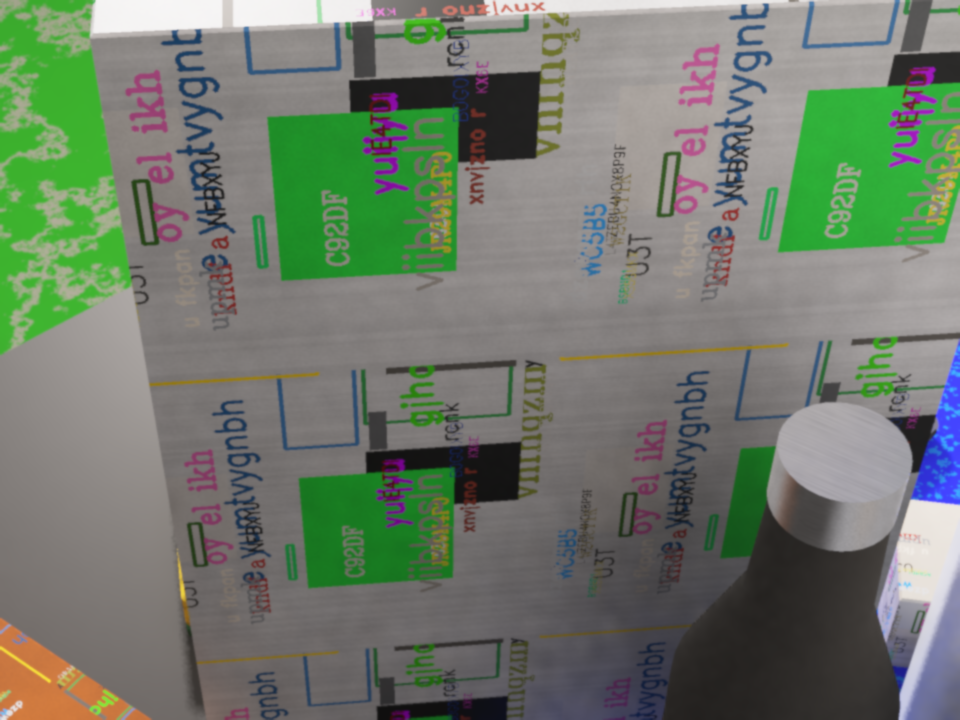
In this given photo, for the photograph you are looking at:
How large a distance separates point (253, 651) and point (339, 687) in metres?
0.034

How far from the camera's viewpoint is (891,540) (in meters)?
0.520

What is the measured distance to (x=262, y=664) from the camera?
53.1cm

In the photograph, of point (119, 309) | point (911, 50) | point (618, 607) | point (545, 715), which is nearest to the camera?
point (911, 50)

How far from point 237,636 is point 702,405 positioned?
0.523 ft

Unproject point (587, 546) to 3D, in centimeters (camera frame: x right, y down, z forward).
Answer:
(3.1, 5.5, 50.6)

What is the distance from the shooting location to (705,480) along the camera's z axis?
490 millimetres

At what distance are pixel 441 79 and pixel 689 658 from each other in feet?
0.543

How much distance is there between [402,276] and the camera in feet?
1.386

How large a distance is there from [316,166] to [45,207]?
1637mm

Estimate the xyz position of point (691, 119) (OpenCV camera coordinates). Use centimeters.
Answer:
(4.9, -5.5, 39.7)

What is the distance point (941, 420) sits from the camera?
0.710 m

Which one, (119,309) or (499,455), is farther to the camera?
(119,309)

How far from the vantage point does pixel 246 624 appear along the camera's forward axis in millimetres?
516

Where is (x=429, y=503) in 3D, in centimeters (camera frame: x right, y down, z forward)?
(-1.4, 4.0, 48.5)

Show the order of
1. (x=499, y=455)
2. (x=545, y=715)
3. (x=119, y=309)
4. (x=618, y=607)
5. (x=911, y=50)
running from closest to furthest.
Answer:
(x=911, y=50) → (x=499, y=455) → (x=618, y=607) → (x=545, y=715) → (x=119, y=309)

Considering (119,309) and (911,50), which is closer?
(911,50)

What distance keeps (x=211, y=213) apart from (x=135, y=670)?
0.270 m

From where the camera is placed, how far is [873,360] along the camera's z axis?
1.515 feet

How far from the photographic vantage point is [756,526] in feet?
1.666

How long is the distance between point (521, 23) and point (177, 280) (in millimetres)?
106

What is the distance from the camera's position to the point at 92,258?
6.245 ft

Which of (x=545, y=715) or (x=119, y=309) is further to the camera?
(x=119, y=309)
